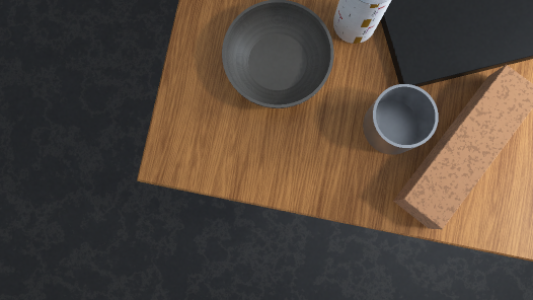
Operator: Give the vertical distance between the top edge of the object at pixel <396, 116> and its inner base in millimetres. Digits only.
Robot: 66
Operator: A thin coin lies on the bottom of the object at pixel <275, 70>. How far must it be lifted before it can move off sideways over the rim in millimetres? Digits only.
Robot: 38
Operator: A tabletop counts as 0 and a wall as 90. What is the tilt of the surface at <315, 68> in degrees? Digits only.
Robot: 42
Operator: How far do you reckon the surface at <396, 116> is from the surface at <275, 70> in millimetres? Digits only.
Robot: 159
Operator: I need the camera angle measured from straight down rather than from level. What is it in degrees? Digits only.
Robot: 7
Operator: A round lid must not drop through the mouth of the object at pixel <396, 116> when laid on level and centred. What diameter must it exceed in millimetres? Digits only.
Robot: 65
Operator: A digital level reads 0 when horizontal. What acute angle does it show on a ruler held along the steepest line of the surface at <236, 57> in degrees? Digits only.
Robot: 45
